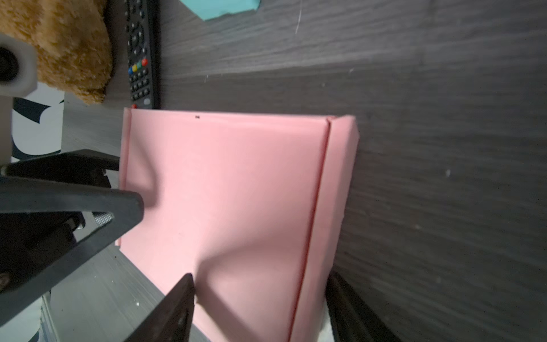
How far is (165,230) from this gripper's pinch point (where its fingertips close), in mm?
63

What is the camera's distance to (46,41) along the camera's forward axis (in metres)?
0.182

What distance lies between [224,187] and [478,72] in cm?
10.9

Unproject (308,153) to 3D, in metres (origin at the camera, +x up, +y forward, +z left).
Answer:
(0.007, 0.070, -0.017)

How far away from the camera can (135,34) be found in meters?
0.192

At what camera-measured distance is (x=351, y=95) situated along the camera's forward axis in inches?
3.79

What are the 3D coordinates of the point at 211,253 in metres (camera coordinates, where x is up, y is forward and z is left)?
(-0.037, 0.094, 0.024)

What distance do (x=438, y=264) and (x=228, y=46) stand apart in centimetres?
16.9

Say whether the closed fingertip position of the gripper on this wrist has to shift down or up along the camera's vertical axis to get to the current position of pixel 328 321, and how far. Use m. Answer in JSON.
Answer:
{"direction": "down", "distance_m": 0.019}

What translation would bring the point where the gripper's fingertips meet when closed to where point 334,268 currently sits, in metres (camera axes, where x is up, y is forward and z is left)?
(0.004, 0.005, -0.039)

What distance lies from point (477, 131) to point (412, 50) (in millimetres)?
40

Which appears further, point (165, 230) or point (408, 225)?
point (165, 230)

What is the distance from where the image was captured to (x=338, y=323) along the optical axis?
81 millimetres

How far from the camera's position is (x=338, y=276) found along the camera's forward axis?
87mm

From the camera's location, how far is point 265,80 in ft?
0.409

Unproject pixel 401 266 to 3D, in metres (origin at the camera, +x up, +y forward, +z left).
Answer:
(-0.038, 0.084, -0.062)

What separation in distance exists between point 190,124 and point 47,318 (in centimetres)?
71.4

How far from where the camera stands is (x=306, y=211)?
0.070 meters

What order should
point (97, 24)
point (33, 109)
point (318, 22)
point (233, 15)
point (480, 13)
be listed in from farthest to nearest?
point (33, 109)
point (97, 24)
point (233, 15)
point (318, 22)
point (480, 13)

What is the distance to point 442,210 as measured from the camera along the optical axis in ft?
0.252

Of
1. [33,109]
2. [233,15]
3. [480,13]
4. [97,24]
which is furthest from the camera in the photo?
[33,109]

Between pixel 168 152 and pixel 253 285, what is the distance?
0.082 meters

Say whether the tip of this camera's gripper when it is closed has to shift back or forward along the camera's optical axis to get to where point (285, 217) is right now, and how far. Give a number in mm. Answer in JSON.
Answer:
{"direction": "back", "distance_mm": 20}

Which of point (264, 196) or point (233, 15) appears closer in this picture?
point (264, 196)

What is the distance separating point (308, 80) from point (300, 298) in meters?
0.101

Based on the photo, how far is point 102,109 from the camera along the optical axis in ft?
0.926

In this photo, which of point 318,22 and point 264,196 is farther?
point 318,22
